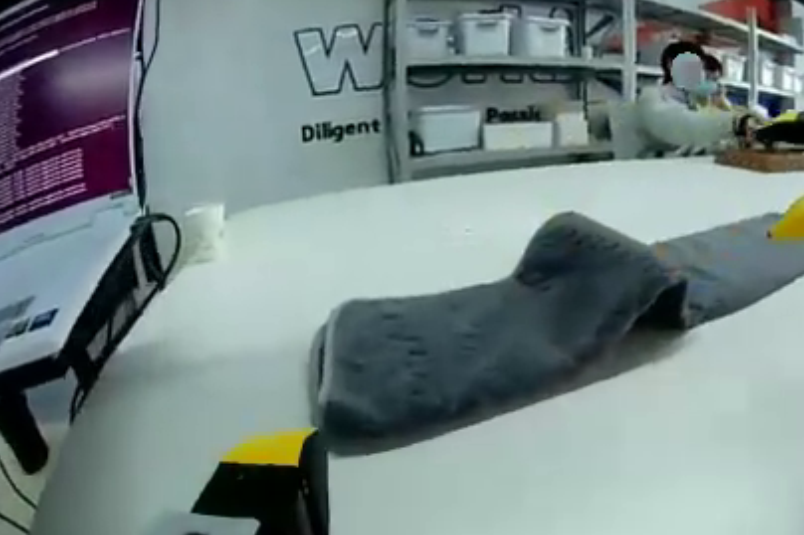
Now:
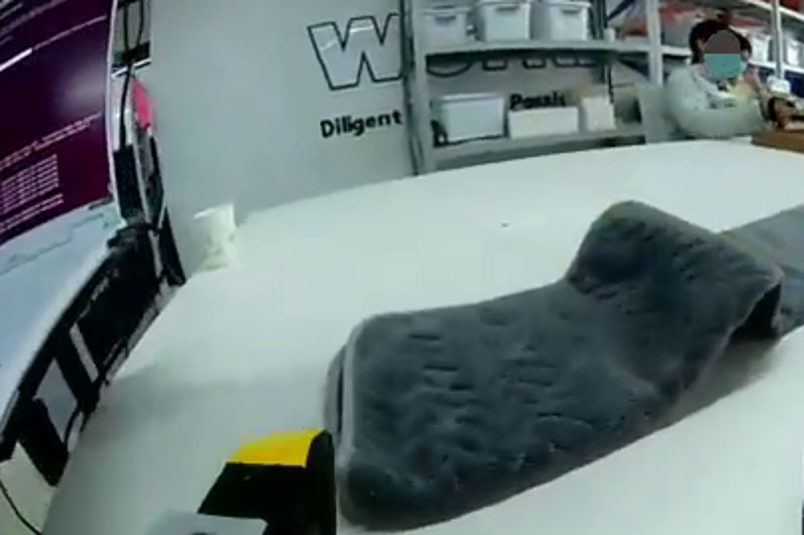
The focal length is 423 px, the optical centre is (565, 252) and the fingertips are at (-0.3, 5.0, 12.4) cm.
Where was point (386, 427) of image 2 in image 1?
[356, 379]
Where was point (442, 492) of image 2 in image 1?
[397, 425]
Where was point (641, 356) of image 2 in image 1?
[563, 334]
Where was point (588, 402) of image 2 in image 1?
[516, 366]
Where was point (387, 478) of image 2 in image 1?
[355, 415]
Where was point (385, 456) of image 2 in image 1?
[354, 399]
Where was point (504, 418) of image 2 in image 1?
[448, 374]
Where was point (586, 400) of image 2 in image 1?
[515, 364]
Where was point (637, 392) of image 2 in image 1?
[556, 361]
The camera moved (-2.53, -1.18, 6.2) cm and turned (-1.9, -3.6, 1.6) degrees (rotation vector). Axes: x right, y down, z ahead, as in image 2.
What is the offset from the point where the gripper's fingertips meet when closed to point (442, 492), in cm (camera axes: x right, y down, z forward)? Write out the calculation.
Same point in image 1: (397, 425)
Lens distortion: too large to triangulate
Estimated depth ≈ 15.5 cm
Right of the camera ≈ -5.3 cm
Down from the camera ≈ 10.3 cm
Offset = (right, down, depth) − fingertips = (-5.3, 10.3, 15.5) − (-0.3, 5.0, 12.4) = (-5.0, 5.3, 3.1) cm
Between the fingers? no
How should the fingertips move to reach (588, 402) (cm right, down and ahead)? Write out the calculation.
Same point in image 1: (516, 366)
Lens distortion: small
Corrected for the turn = (516, 366) rotated by (1.9, 3.6, -1.6) degrees = (546, 351)
Parallax in y = 351 − 402 = -51 px
Pixels from centre = 351 − 252 = 99 px
Depth = (focal length × move down − pixels from centre × move ahead) ÷ parallax = (423 × (-1.18) − 99 × 6.2) ÷ (-51) = (-499.14 − 613.8) ÷ (-51) = -1112.94 ÷ (-51) = 21.8 cm
Right of the camera ≈ 1.2 cm
Down from the camera ≈ 8.1 cm
Offset = (right, down, depth) − fingertips = (1.2, 8.1, 21.8) − (-0.3, 5.0, 12.4) = (1.5, 3.1, 9.4) cm
Between the fingers? no
